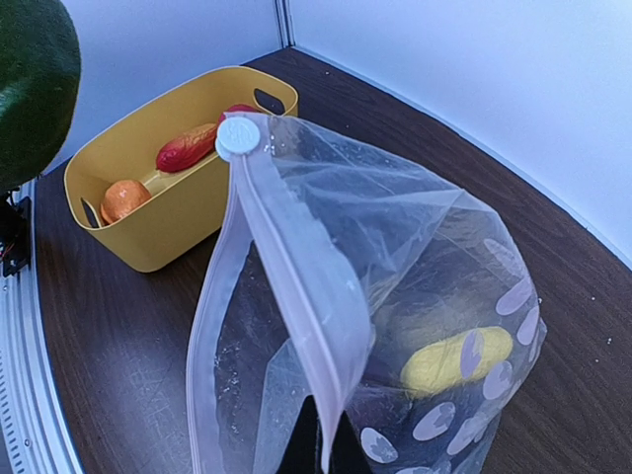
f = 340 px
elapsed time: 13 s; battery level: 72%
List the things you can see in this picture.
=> There is a clear zip bag with a white slider, a yellow oblong object, a yellow basket with red and orange items in it, a dark green rounded object and dark gripper tips.
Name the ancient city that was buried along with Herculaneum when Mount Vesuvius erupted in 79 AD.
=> The city was Pompeii.
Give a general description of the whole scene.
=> A clear zip bag with pale purple oval markings is held open in the foreground, and a yellow, potato-like object is visible through it. Behind it, a yellow plastic basket holds a few red and orange items. Pale walls border the dark wood-look surface, and a dark green rounded object shows at the left edge.
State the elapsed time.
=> The elapsed time is 13 seconds.
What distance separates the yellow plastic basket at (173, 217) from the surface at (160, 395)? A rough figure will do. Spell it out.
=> nineteen centimetres
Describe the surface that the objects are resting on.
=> The objects rest on a dark brown surface with a wood-grain look.
